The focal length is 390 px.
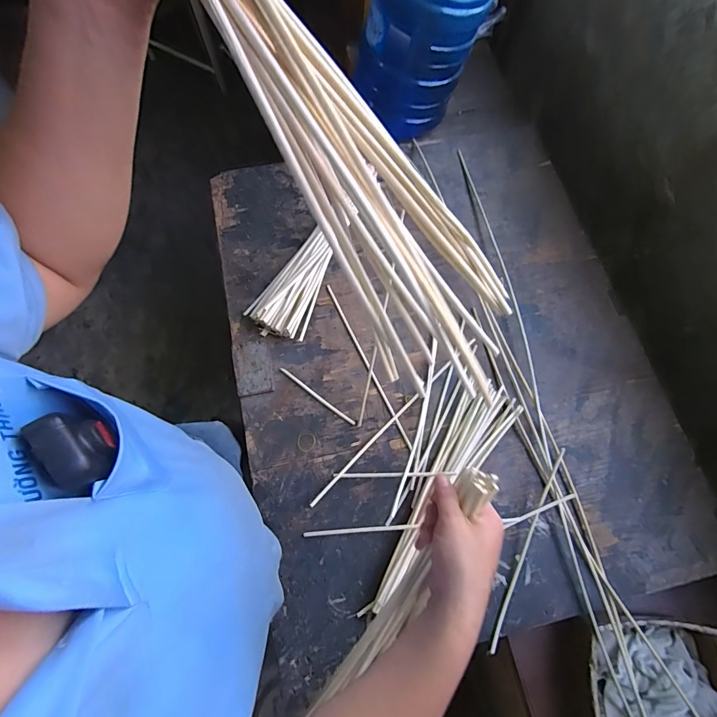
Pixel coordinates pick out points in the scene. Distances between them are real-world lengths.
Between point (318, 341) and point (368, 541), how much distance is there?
1.390ft

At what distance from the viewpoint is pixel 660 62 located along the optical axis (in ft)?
2.75

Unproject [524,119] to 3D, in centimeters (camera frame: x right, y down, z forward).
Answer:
(48.0, -69.1, 113.4)

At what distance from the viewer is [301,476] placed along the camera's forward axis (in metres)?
0.79

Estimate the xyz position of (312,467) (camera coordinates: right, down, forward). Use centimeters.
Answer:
(-9.3, 22.0, 79.2)

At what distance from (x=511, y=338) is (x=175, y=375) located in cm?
121.3

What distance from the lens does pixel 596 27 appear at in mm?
963

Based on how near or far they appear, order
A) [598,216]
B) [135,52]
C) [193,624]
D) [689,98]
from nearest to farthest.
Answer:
[135,52] < [193,624] < [689,98] < [598,216]

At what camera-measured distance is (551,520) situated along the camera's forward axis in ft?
2.52

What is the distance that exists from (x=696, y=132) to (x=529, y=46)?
57.5 cm

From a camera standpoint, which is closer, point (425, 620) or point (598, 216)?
point (425, 620)

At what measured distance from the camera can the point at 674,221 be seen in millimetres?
852

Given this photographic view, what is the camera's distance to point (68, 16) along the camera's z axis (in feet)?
0.78

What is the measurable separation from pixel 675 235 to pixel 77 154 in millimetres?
1056

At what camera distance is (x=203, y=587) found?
1.061ft

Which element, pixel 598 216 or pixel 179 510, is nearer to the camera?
pixel 179 510

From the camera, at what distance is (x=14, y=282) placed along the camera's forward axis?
10.38 inches

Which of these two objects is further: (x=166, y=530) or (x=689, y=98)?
(x=689, y=98)

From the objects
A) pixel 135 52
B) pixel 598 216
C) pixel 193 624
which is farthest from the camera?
pixel 598 216

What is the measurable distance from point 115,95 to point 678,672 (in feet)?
3.66

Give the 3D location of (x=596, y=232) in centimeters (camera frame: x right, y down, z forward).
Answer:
(61.7, -32.8, 101.9)

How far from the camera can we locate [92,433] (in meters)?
0.25

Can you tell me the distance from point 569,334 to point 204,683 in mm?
898
